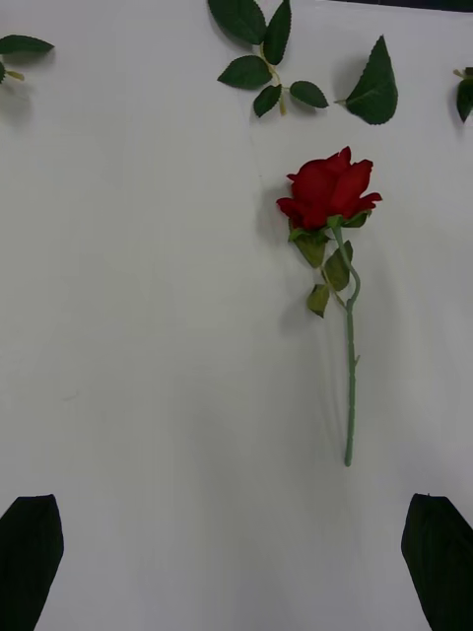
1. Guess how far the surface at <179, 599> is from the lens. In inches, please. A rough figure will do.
I'd estimate 13 inches.
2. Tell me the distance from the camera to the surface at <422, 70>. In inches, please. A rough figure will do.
The surface at <422, 70> sits about 19 inches away.
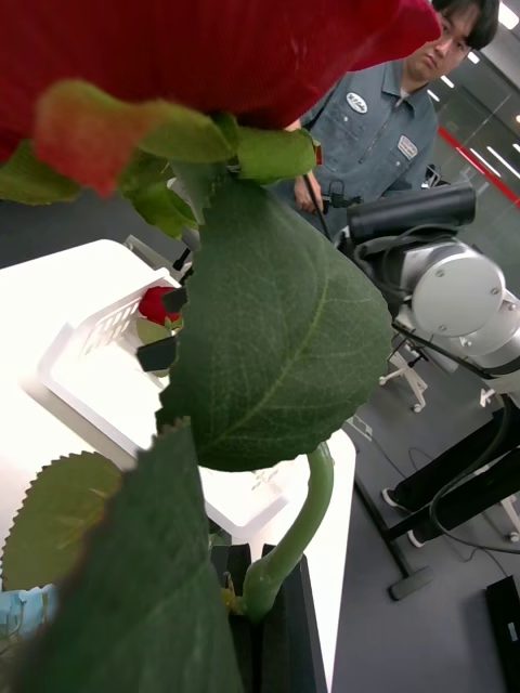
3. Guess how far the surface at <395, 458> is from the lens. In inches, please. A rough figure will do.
I'd estimate 103 inches.
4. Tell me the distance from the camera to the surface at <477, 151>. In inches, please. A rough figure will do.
The surface at <477, 151> sits about 146 inches away.
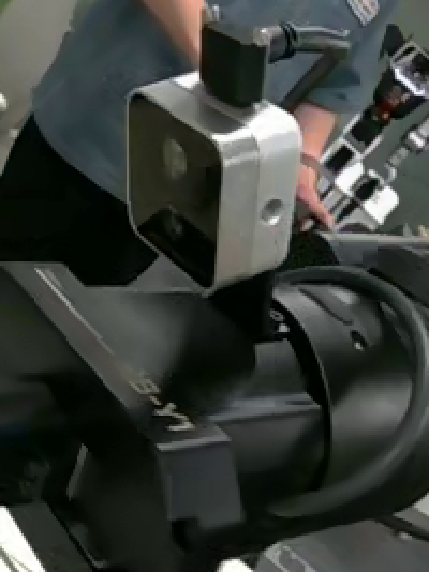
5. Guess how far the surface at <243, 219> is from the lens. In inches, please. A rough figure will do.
I'd estimate 8 inches.
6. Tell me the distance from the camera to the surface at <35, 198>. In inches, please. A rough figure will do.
The surface at <35, 198> sits about 51 inches away.
